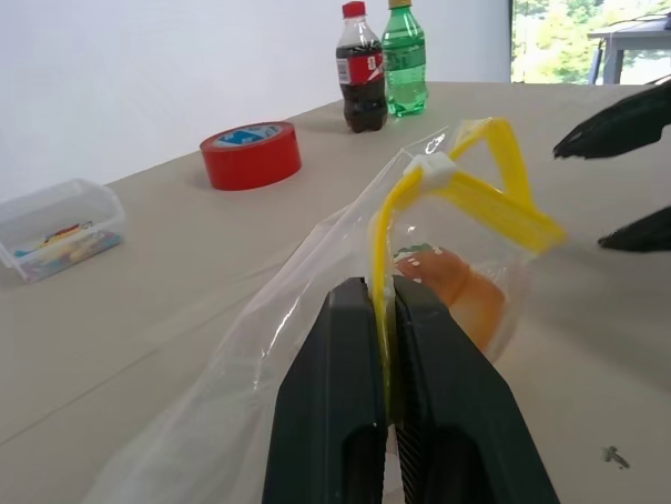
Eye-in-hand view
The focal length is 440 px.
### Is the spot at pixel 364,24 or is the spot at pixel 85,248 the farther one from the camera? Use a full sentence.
For the spot at pixel 364,24 versus the spot at pixel 85,248, the deeper object is the spot at pixel 364,24.

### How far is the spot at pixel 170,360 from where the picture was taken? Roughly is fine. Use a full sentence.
The spot at pixel 170,360 sits 247 mm from the camera.

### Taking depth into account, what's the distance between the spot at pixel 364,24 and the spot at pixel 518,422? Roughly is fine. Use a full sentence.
Measured in 3D, the distance from the spot at pixel 364,24 to the spot at pixel 518,422 is 562 mm.

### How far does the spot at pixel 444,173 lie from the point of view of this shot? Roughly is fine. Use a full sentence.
The depth of the spot at pixel 444,173 is 115 mm.

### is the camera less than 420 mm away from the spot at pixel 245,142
no

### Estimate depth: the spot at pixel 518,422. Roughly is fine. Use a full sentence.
Seen from the camera, the spot at pixel 518,422 lies at a depth of 61 mm.

